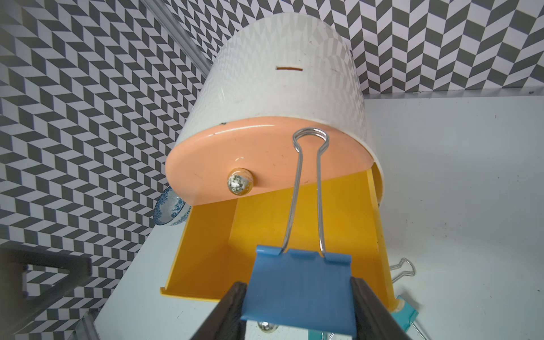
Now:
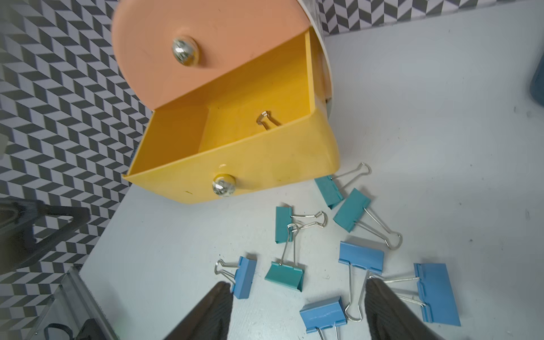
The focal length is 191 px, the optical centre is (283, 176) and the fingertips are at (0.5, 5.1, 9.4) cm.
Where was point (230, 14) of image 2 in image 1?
[292, 157]
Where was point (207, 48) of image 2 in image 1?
[261, 175]
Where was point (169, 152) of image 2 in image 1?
[203, 246]
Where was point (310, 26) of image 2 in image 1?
[373, 163]
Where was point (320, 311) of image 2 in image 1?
out of view
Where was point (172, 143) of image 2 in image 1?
[206, 235]
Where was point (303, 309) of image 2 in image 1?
out of view
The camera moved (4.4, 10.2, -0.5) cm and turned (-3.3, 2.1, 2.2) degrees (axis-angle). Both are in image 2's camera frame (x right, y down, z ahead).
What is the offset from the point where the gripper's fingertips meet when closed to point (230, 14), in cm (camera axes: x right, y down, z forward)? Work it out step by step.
Match in image 1: (292, 157)
Lens distortion: small
Without the rotation = (292, 157) rotated by (3.3, -2.1, -2.2) degrees = (284, 146)
Parallax in y = 146 − 14 = 132 px
Pixels from centre = 146 − 176 = -30 px
Depth = (focal length × move down − pixels from centre × move ahead) ÷ parallax = (191 × 10.2 − (-30) × (-0.5)) ÷ 132 = (1948.2 − 15) ÷ 132 = 1933.2 ÷ 132 = 14.6 cm
Right of the camera ≈ -4.1 cm
Down from the camera ≈ -11.6 cm
From the fingertips = (right, down, depth) − fingertips = (-4.1, -11.6, 14.6) − (0.5, 5.1, 9.4) = (-4.6, -16.7, 5.2) cm
Between the fingers? no
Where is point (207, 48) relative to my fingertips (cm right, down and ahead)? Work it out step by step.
Match in image 1: (261, 175)
Lens distortion: small
Without the rotation = (261, 175) rotated by (3.3, -2.1, -2.2) degrees = (254, 165)
Parallax in y = 165 − 48 = 117 px
Pixels from centre = 165 − 176 = -11 px
Depth = (focal length × move down − pixels from centre × move ahead) ÷ parallax = (191 × 10.2 − (-11) × (-0.5)) ÷ 117 = (1948.2 − 5.5) ÷ 117 = 1942.7 ÷ 117 = 16.6 cm
Right of the camera ≈ -6.7 cm
Down from the camera ≈ -10.5 cm
From the fingertips = (right, down, depth) − fingertips = (-6.7, -10.5, 16.6) − (0.5, 5.1, 9.4) = (-7.2, -15.6, 7.2) cm
Between the fingers? no
